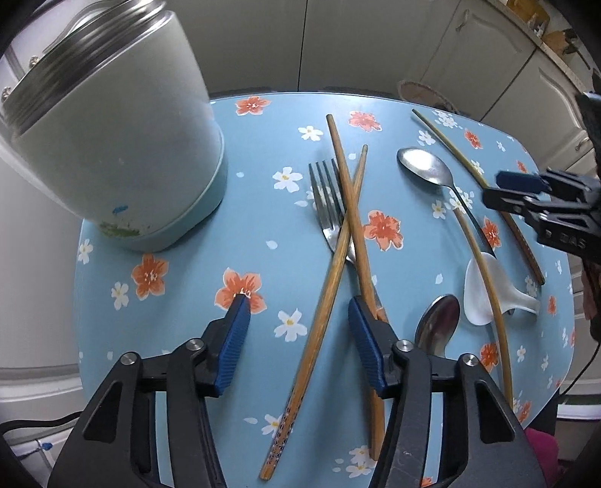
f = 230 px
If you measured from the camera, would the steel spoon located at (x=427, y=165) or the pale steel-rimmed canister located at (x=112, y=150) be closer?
The pale steel-rimmed canister

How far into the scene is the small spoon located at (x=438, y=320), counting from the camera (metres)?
0.113 m

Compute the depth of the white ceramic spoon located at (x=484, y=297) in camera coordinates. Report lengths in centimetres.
13.2 cm

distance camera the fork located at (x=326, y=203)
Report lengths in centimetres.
14.8 cm

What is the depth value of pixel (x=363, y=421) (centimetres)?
11.0 cm

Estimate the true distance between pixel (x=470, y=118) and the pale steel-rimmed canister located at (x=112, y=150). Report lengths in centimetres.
131.0 cm

